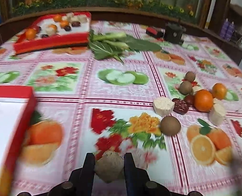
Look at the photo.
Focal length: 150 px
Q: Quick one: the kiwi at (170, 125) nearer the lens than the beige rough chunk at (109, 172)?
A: no
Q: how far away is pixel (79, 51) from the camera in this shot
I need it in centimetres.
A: Pixel (79, 51) appears at a camera distance of 31.7 centimetres.
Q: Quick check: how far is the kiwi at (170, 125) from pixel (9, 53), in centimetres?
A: Measured point to point, the kiwi at (170, 125) and pixel (9, 53) are 41.1 centimetres apart.
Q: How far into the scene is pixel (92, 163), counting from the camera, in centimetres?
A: In camera coordinates, pixel (92, 163) has a depth of 9.7 centimetres.
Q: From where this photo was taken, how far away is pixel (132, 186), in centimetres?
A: Pixel (132, 186) appears at a camera distance of 7.4 centimetres.
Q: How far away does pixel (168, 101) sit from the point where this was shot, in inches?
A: The distance between the lens and pixel (168, 101) is 7.7 inches.
